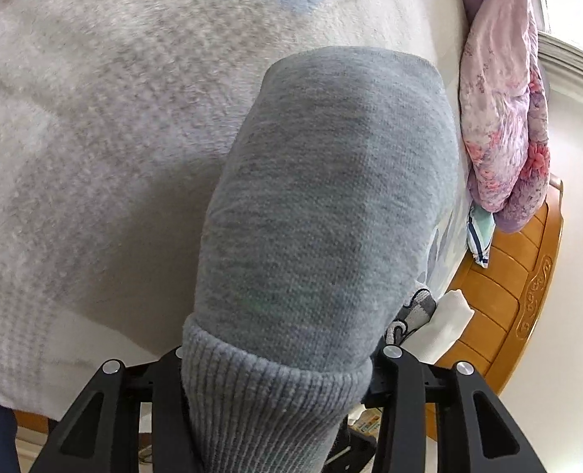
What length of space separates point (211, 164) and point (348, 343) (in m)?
0.129

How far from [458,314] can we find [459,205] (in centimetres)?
48.3

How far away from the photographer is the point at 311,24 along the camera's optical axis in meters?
0.139

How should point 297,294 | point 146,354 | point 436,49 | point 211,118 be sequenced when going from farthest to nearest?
point 436,49 > point 146,354 > point 211,118 > point 297,294

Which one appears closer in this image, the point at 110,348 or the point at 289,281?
the point at 289,281

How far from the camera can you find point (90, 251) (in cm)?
11.4

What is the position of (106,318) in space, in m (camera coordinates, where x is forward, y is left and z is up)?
(0.134, 0.126, -0.055)

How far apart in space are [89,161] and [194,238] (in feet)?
0.279

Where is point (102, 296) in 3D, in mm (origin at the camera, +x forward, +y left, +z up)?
(127, 120, -37)

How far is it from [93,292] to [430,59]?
451 mm

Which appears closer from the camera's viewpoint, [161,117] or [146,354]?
[161,117]

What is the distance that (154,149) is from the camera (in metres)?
0.119

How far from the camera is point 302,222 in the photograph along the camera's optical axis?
6.1 cm

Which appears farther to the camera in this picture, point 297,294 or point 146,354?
point 146,354

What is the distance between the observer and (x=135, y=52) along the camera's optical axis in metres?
0.086

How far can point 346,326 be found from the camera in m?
0.060

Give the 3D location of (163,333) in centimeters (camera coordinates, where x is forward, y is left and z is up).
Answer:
(17.1, 9.9, -7.4)

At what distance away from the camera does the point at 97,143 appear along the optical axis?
0.314 feet

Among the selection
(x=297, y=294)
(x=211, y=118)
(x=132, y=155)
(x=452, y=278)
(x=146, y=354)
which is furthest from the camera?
(x=452, y=278)

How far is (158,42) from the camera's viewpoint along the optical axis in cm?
9.1

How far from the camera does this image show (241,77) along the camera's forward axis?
0.132m

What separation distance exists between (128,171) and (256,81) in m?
0.094

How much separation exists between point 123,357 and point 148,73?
196mm
